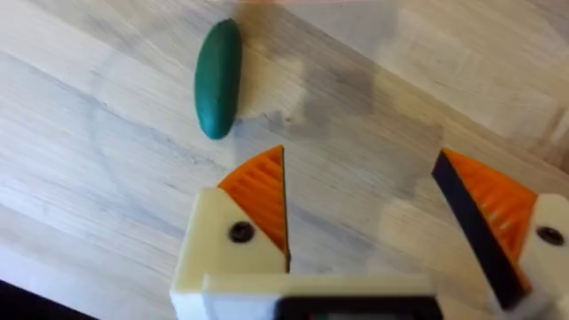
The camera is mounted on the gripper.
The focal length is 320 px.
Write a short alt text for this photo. Open gripper near a green cucumber-shaped object
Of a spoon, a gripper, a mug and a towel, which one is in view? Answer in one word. Gripper
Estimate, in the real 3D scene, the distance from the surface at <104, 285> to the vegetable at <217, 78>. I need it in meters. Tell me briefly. Looks like 0.239 m.
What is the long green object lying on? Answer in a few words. A light wooden surface
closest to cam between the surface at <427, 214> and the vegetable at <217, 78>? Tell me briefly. The vegetable at <217, 78>, it seems.
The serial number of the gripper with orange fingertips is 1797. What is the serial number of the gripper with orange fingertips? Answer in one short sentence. Its serial number is 1797.
